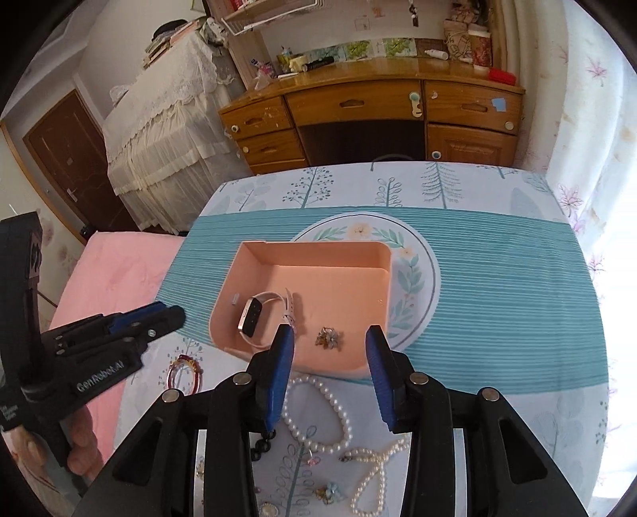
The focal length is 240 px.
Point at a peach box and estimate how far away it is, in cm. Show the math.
Pixel: (337, 284)
Opposite edges: (292, 365), (308, 242)
Size in pixels = √((308 - 292)² + (365 - 242)²) = 124 px
True size ≈ 13.2 cm
Depth = focal length × true size / size in pixels = 240 × 13.2 / 124 = 25.5 cm
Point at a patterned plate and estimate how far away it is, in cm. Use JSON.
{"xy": [414, 286], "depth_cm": 25.0}
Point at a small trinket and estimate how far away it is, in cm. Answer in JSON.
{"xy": [328, 336], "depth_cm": 23.2}
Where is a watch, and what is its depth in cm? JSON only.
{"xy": [251, 315], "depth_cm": 26.1}
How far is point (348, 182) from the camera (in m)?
0.375
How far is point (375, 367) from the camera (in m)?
0.095
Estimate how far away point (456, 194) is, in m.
0.306
